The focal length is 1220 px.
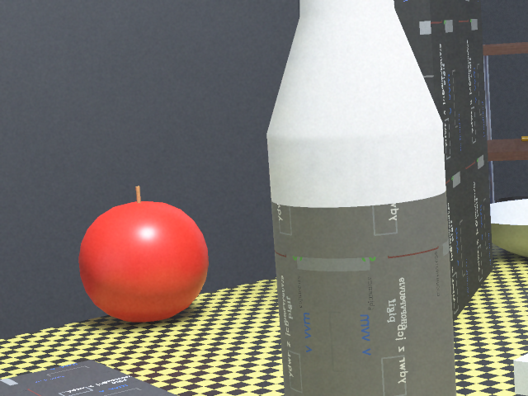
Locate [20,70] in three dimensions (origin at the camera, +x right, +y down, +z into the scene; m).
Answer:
(-0.220, -0.115, 1.103)

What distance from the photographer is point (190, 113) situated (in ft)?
4.012

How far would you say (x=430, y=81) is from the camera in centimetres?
67.0

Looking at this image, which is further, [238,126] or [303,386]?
[238,126]

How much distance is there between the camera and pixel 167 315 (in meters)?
0.753

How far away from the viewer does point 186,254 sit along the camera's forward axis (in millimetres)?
741

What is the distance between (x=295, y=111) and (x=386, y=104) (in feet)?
0.098

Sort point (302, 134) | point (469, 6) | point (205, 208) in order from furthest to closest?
1. point (205, 208)
2. point (469, 6)
3. point (302, 134)

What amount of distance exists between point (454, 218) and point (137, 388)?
23.4cm

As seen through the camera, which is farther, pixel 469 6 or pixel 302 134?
pixel 469 6

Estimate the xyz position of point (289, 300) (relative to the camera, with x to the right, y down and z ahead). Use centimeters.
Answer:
(0.8, 3.5, 41.2)

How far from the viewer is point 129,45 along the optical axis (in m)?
1.173

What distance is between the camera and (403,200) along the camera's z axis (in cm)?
39.5

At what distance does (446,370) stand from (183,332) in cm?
33.7

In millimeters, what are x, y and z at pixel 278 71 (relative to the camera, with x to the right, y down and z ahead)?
(15, -134, 1290)

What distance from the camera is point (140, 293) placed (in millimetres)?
733

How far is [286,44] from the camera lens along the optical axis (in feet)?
4.249

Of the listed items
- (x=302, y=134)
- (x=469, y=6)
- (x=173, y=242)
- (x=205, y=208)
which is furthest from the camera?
(x=205, y=208)

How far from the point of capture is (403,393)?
40.2cm

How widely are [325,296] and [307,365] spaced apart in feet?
0.086

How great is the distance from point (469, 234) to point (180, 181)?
502 millimetres

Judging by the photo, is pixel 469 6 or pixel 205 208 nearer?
pixel 469 6

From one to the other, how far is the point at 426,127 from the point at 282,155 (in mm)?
48
